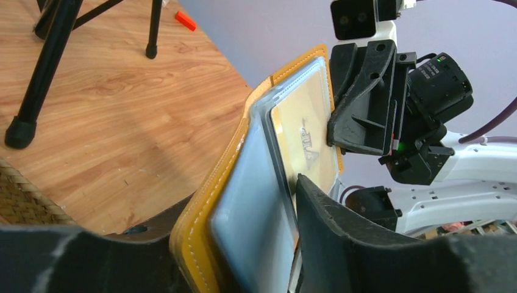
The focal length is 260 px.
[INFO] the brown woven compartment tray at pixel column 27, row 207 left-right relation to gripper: Left
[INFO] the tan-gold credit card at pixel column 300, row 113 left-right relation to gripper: Right
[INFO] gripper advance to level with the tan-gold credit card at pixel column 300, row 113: 1.0 in
